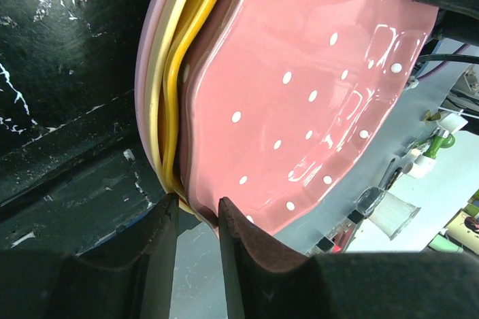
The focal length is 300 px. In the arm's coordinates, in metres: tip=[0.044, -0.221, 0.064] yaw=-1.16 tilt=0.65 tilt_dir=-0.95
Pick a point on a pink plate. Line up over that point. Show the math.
Pink plate: at (299, 64)
Where the gripper would land: (142, 143)
Offset right in the picture: about 0.068 m
Offset up in the picture: about 0.052 m
Picture right, in the arm's axes = (cos(yaw), sin(yaw)) = (cos(-1.16), sin(-1.16)) = (0.399, -0.917)
Picture up, in the arm's axes = (-sin(yaw), cos(yaw)) = (0.917, 0.399)
Move = offset right * picture right + offset up * picture up = 0.068 * (0.399, -0.917) + 0.052 * (0.917, 0.399) = (0.075, -0.042) m
New position = tip + move = (0.044, -0.221) + (0.075, -0.042) = (0.119, -0.263) m
Length of the move = sqrt(0.075^2 + (-0.042)^2) = 0.086 m
Lined up already (within 0.02 m)? 0.086 >= 0.02, so no
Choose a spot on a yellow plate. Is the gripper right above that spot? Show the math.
Yellow plate: at (199, 16)
Where the gripper would land: (142, 143)
Offset right in the picture: about 0.003 m
Offset up in the picture: about 0.087 m
Picture right, in the arm's axes = (cos(yaw), sin(yaw)) = (cos(-1.16), sin(-1.16)) = (0.399, -0.917)
Picture up, in the arm's axes = (-sin(yaw), cos(yaw)) = (0.917, 0.399)
Move = offset right * picture right + offset up * picture up = 0.003 * (0.399, -0.917) + 0.087 * (0.917, 0.399) = (0.081, 0.032) m
New position = tip + move = (0.044, -0.221) + (0.081, 0.032) = (0.125, -0.189) m
Length of the move = sqrt(0.081^2 + 0.032^2) = 0.087 m
Lined up (within 0.02 m)? 0.087 >= 0.02, so no
